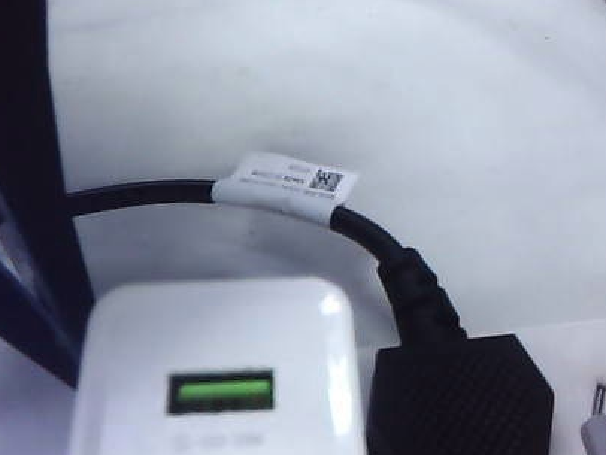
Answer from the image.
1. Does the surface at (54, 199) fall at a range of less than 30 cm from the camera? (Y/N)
Y
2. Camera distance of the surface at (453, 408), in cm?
13.5
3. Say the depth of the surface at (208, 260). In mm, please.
198
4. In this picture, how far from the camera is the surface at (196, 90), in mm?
229
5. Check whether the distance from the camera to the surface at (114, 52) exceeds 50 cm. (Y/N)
N
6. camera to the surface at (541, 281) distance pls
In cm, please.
19.5
